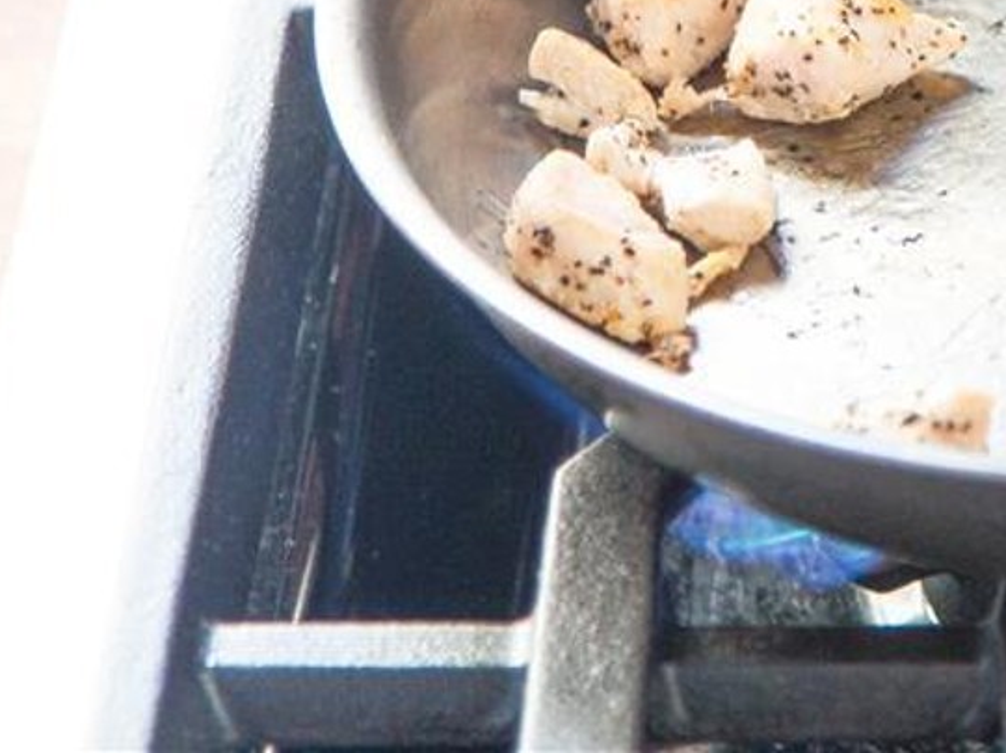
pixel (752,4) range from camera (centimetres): 78.4
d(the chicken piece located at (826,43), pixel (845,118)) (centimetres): 1.7
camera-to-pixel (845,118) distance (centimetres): 78.4
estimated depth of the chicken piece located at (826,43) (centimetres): 77.2
